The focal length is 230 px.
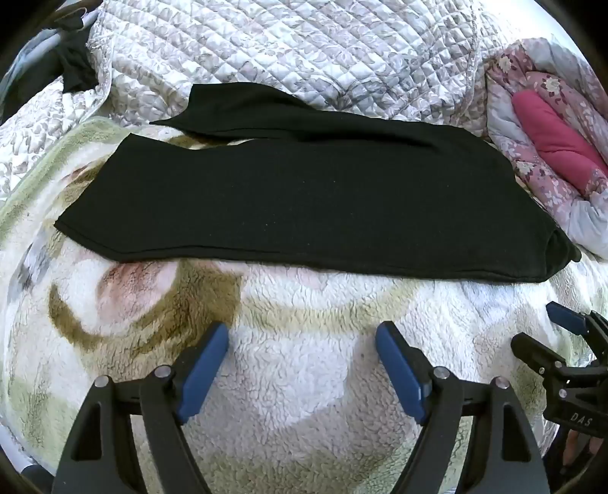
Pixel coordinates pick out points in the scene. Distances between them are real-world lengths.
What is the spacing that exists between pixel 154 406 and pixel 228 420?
0.046 m

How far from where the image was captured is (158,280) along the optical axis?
134mm

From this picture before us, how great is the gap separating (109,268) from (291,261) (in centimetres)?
14.7

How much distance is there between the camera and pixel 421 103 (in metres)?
0.351

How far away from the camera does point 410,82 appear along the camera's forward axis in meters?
0.318

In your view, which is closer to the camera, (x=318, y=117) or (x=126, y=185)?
(x=126, y=185)

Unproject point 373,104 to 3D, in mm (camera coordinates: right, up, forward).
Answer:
(140, 301, 358)

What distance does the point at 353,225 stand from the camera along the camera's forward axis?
15.8 cm

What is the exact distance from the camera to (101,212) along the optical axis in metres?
0.154

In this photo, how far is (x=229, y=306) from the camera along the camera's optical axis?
12.1 centimetres

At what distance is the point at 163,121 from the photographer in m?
0.242

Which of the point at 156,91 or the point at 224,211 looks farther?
the point at 156,91

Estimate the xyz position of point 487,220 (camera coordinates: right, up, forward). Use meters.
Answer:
(0.181, 0.040, 0.170)

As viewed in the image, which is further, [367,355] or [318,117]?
[318,117]

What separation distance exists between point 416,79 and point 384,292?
45.8 cm

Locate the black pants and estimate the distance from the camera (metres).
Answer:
[304, 198], 0.175 metres

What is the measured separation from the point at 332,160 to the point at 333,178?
1.44 inches

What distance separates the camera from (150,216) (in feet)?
0.527
